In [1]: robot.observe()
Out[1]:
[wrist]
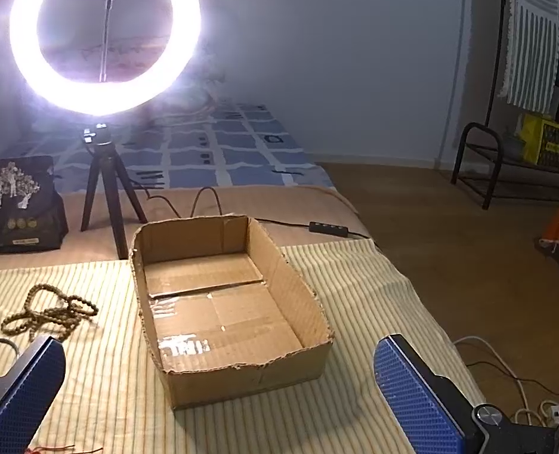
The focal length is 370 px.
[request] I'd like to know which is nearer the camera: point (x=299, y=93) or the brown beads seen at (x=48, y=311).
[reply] The brown beads seen at (x=48, y=311)
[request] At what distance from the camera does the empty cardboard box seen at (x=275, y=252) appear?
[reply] 46.1 centimeters
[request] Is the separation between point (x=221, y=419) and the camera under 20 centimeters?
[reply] No
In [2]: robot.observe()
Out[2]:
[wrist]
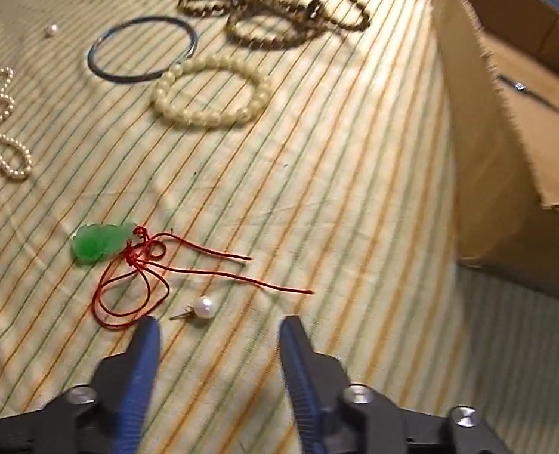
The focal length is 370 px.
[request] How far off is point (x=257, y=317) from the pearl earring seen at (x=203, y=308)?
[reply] 2.2 centimeters
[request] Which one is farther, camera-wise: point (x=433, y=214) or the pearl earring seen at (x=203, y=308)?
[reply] Point (x=433, y=214)
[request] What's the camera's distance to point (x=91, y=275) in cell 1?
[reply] 46.1 centimeters
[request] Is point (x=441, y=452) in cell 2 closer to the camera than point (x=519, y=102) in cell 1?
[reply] Yes
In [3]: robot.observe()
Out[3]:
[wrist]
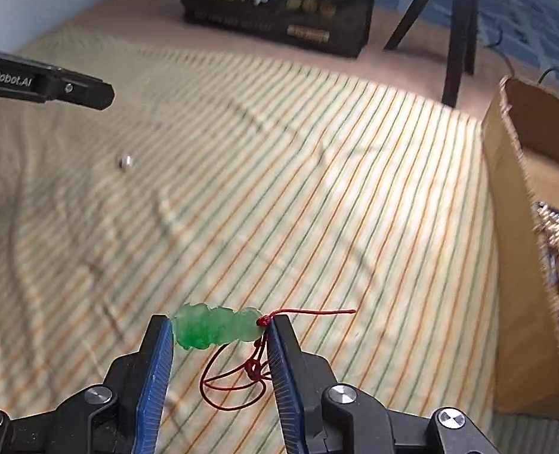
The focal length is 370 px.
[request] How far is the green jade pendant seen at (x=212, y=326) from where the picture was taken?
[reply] 12.8 centimeters
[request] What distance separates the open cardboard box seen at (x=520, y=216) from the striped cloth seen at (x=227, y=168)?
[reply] 19.6 centimeters
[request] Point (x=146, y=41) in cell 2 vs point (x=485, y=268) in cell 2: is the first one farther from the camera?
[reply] Yes
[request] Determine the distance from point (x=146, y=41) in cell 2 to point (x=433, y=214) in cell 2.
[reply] 19.6 centimeters
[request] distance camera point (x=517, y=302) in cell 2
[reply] 15.8 centimeters
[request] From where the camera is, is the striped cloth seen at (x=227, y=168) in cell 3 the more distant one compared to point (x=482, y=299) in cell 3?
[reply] Yes
